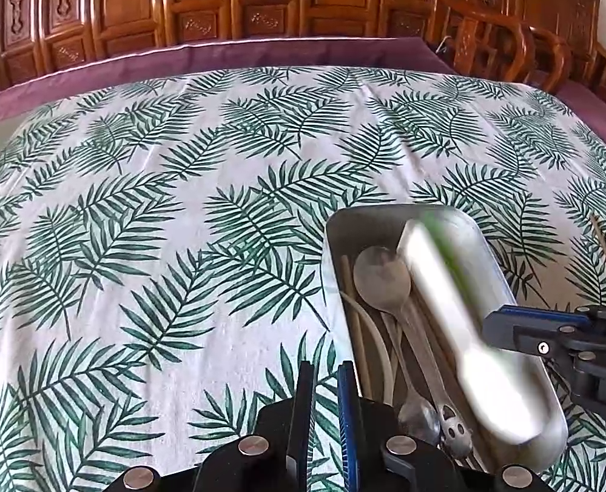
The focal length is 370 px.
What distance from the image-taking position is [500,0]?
3.445 feet

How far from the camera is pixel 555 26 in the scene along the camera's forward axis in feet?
3.560

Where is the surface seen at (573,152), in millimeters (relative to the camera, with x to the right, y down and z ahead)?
(449, -170, 495)

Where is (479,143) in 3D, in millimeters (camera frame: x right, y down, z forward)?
(243, -148, 467)

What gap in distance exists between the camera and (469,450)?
0.614ft

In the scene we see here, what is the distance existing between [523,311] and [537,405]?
0.070 metres

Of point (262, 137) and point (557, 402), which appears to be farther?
point (262, 137)

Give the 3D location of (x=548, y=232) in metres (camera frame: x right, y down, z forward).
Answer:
(0.272, -0.020, 0.353)

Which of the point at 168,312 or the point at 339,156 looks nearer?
the point at 168,312

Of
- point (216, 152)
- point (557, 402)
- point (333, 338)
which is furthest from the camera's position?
point (216, 152)

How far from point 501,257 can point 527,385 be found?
0.551 ft

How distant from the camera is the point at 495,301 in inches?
9.50

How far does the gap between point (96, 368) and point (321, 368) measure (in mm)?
168

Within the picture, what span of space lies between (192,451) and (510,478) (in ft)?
0.666

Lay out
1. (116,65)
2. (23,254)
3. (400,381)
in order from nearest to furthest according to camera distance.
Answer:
(400,381) < (23,254) < (116,65)

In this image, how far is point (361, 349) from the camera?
0.246 metres

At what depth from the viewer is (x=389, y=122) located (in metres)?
0.479

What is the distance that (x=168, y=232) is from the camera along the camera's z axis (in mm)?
331

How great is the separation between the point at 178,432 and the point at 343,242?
0.183 meters

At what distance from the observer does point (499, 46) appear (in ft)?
2.552

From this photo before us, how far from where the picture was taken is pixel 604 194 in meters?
0.423

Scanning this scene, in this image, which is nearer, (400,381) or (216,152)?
(400,381)

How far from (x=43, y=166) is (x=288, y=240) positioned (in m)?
0.369
